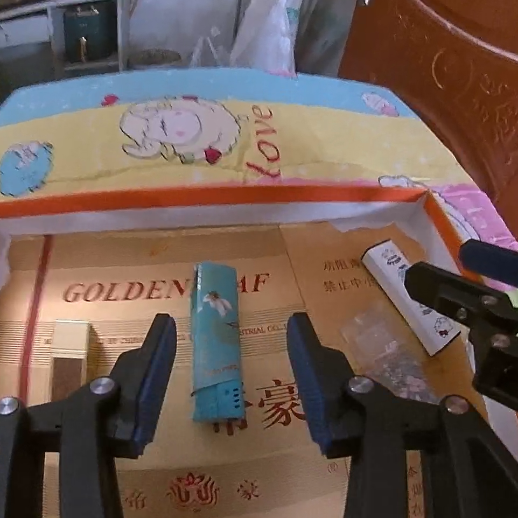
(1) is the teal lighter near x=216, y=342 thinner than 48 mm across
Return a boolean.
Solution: True
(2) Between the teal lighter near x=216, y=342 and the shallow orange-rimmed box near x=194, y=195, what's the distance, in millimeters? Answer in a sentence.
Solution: The teal lighter near x=216, y=342 and the shallow orange-rimmed box near x=194, y=195 are 83 mm apart.
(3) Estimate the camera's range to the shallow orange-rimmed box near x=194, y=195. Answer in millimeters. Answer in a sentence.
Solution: The distance between the lens and the shallow orange-rimmed box near x=194, y=195 is 184 mm.
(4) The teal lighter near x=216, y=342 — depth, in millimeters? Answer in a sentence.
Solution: The estimated depth of the teal lighter near x=216, y=342 from the camera is 142 mm.
